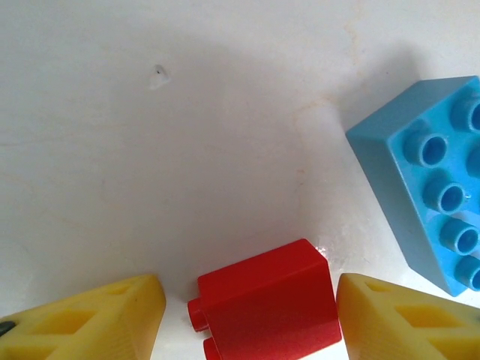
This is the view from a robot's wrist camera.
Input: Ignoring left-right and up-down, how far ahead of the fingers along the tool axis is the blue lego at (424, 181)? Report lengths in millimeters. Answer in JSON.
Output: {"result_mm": 6}
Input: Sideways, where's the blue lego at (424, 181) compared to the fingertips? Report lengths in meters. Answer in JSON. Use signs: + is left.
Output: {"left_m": -0.051}
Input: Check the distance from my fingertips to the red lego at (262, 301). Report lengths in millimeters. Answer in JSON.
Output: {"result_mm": 11}
